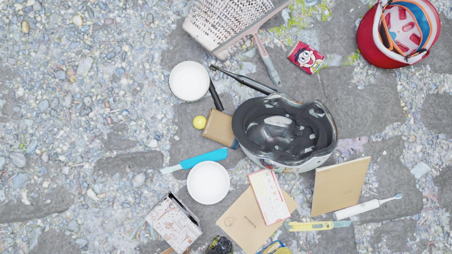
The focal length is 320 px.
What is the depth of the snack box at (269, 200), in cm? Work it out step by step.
Edges: (259, 170), (279, 221)
True size ≈ 15.9 cm
Size in pixels = √((279 - 259)² + (221 - 170)²) = 55 px
Distance = focal length × true size / size in pixels = 320 × 15.9 / 55 = 92.5 cm
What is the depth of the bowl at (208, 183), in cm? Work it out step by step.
Edges: (207, 161), (207, 205)
True size ≈ 12.4 cm
Size in pixels = 205 - 161 = 44 px
Distance = focal length × true size / size in pixels = 320 × 12.4 / 44 = 90.2 cm
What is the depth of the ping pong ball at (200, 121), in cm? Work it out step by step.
Edges: (200, 115), (200, 129)
True size ≈ 4.1 cm
Size in pixels = 129 - 115 = 14 px
Distance = focal length × true size / size in pixels = 320 × 4.1 / 14 = 93.7 cm
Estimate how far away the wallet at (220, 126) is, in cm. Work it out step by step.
Edges: (203, 129), (238, 144)
True size ≈ 11.1 cm
Size in pixels = √((238 - 203)² + (144 - 129)²) = 38 px
Distance = focal length × true size / size in pixels = 320 × 11.1 / 38 = 93.5 cm
